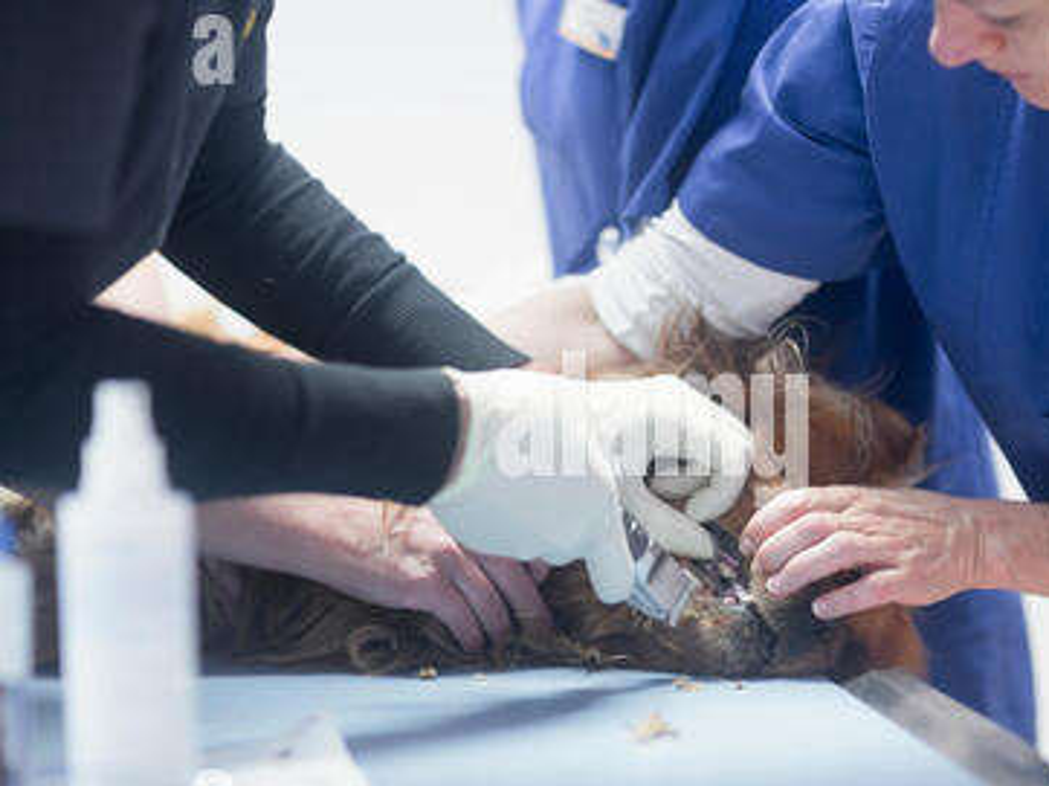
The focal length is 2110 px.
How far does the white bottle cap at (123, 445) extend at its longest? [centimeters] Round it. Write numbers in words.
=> Five centimetres
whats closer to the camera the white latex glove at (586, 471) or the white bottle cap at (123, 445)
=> The white bottle cap
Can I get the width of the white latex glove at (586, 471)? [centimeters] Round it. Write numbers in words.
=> Eleven centimetres
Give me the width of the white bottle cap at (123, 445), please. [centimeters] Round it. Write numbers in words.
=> Three centimetres
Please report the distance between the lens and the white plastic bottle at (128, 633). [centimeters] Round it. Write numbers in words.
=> Eighty-two centimetres
